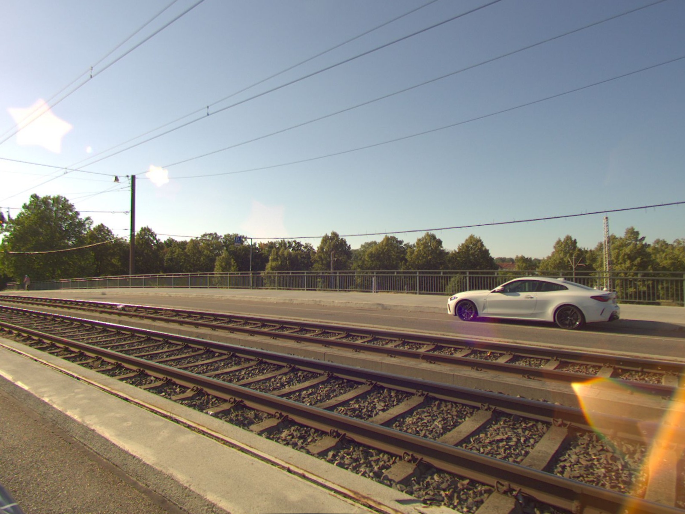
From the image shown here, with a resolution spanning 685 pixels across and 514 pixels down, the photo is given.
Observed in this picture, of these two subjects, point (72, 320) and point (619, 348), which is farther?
point (72, 320)

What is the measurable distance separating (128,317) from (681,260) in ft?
283

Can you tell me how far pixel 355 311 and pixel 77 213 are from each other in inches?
2684

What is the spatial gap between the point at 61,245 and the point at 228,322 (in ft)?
220

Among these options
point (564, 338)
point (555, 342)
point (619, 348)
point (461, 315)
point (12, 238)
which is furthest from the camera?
point (12, 238)

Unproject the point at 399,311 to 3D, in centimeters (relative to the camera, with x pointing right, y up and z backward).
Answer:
(224, -210, -1728)

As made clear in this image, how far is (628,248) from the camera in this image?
70.3 metres

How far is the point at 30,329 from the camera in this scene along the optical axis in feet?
32.0

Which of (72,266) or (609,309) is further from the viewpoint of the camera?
(72,266)

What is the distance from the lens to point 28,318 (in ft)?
39.4

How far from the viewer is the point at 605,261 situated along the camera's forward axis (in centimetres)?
7274

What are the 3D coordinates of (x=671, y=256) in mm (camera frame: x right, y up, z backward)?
(53323, 60, -73323)

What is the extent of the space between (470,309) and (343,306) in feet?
22.1

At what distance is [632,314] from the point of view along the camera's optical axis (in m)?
13.7

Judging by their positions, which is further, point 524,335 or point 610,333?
point 610,333

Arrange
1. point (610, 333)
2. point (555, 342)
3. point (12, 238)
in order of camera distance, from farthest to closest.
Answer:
point (12, 238)
point (610, 333)
point (555, 342)

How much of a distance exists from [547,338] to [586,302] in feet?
8.59

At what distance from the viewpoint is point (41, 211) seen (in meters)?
60.3

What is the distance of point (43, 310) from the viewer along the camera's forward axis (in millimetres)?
13758

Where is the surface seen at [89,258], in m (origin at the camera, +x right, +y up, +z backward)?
(-39.69, -0.16, -64.40)

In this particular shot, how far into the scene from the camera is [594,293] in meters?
11.9

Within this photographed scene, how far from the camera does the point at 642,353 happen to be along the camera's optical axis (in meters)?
8.33

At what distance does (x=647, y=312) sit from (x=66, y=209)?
74062 mm
